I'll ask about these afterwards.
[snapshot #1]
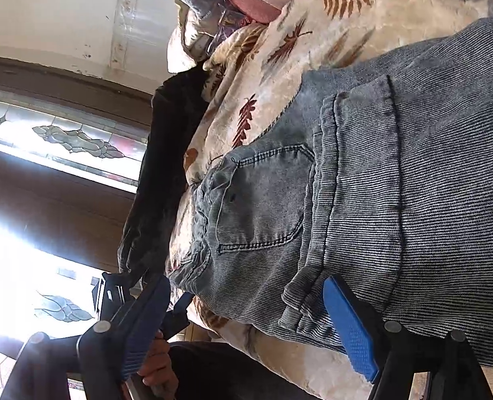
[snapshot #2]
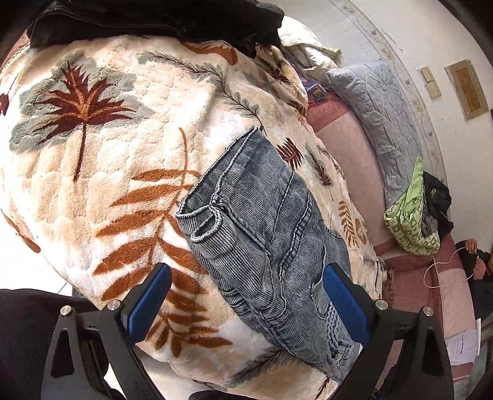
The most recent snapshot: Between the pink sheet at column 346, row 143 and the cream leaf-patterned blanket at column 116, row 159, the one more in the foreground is the cream leaf-patterned blanket.
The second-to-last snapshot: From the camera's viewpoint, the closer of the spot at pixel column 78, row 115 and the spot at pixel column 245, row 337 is the spot at pixel column 245, row 337.
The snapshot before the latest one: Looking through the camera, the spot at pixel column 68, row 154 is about 102.6 centimetres away.
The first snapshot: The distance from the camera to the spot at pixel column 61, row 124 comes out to 102.0 centimetres.
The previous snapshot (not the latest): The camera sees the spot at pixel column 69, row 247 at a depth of 94.3 centimetres.
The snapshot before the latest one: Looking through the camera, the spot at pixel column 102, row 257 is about 100.9 centimetres away.
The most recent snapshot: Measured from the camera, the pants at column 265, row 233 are 16.0 centimetres away.
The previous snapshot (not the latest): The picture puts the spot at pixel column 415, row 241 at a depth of 10.0 centimetres.
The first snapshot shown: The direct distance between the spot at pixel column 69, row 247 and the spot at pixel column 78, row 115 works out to 70.5 centimetres.
